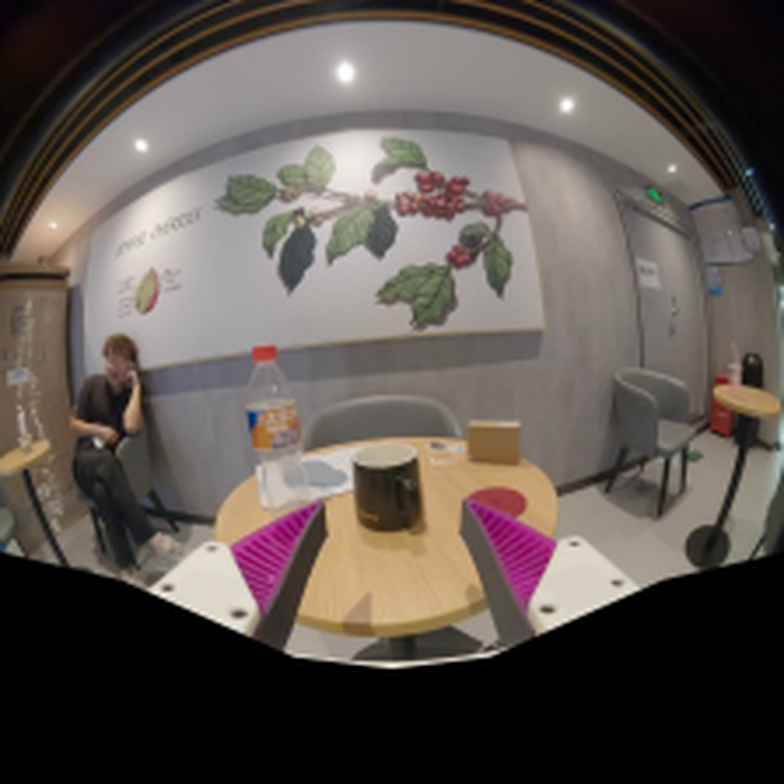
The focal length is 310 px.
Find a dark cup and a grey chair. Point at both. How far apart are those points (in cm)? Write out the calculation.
Dark cup: at (386, 491), depth ≈ 35.5 cm
Grey chair: at (379, 421), depth ≈ 136.4 cm
Offset across the image ≈ 5.2 cm
Depth offset = 136.4 - 35.5 = 100.9 cm
Total distance = √(offset across the image² + depth offset²) = √(5.2² + 100.9²) = 101.0 cm
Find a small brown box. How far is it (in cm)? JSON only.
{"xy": [495, 442], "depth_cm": 54.1}
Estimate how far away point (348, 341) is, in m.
1.412
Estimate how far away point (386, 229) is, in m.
1.337
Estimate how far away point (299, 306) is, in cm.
136.6
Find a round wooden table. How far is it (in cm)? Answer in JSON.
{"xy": [386, 582], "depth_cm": 26.9}
